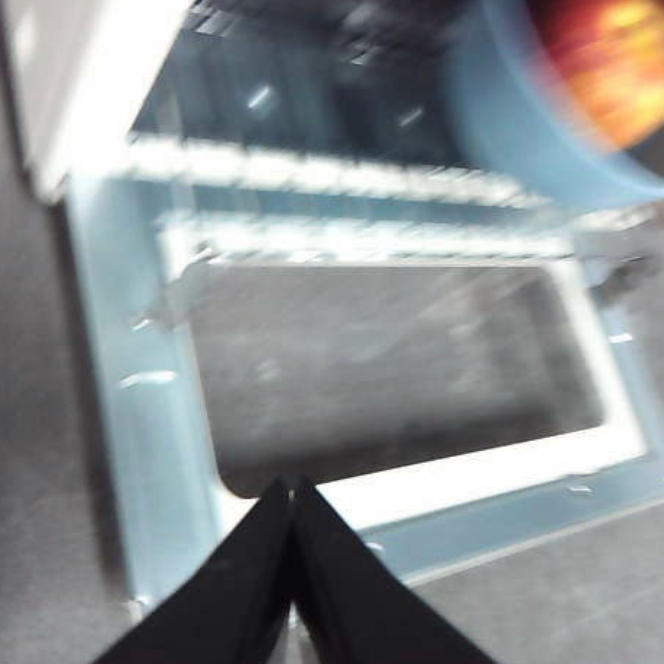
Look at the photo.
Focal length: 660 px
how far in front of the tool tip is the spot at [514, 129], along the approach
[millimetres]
175
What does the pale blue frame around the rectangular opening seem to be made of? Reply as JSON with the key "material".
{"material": "metal or plastic"}
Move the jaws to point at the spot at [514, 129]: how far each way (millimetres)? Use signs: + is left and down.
[-88, -55]
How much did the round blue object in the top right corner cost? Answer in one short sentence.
I can't tell its price from the photo.
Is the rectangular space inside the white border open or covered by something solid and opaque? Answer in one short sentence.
It looks open, with a grey surface visible through it.
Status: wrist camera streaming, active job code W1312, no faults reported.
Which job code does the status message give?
Job code W1312
